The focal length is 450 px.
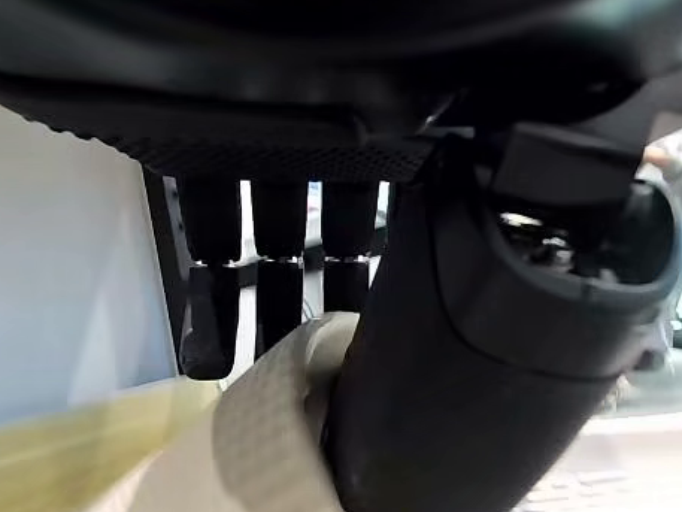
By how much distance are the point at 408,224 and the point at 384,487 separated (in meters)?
0.046

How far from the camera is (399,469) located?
0.245 feet

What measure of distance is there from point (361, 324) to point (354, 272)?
0.240ft

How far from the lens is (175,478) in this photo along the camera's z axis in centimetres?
8.1

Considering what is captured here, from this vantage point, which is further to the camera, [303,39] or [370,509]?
[370,509]

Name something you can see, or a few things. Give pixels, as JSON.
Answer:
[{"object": "strap", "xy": [269, 470]}]

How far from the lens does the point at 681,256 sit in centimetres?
5.6

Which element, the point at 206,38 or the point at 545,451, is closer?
the point at 206,38

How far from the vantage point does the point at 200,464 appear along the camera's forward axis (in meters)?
0.080

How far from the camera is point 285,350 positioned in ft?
0.295

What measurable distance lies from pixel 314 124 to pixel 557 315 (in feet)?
0.127

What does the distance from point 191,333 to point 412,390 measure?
0.088 m

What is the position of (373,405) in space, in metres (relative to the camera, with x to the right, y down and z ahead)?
(0.005, 0.024, 0.072)

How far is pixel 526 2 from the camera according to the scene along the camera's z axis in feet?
0.142

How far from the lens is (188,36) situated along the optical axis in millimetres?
48

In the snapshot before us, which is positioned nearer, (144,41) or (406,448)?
(144,41)

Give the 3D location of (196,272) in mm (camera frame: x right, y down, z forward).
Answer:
(-45, 5, 138)

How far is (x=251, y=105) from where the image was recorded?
5.7 centimetres
